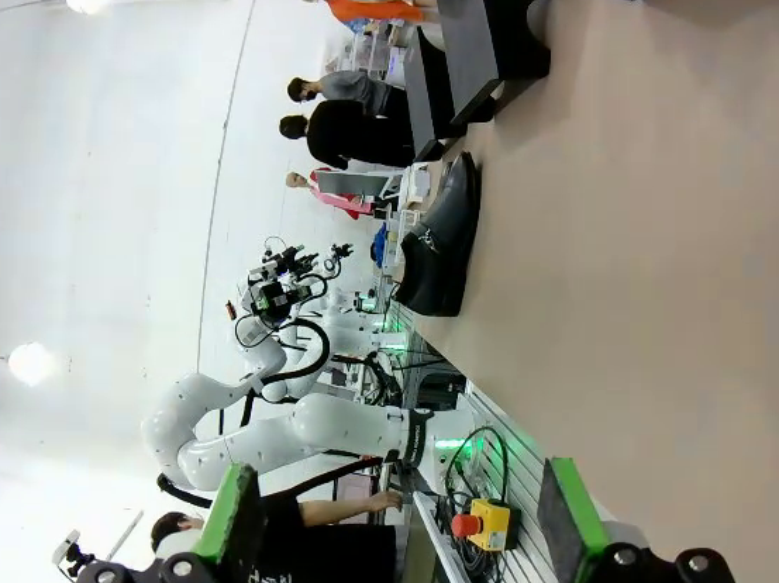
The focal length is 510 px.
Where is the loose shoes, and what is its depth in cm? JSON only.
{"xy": [438, 244], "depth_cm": 77.5}
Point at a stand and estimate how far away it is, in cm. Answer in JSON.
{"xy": [488, 42], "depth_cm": 51.1}
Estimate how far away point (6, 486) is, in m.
3.336
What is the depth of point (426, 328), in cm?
110.0
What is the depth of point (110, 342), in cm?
449.3
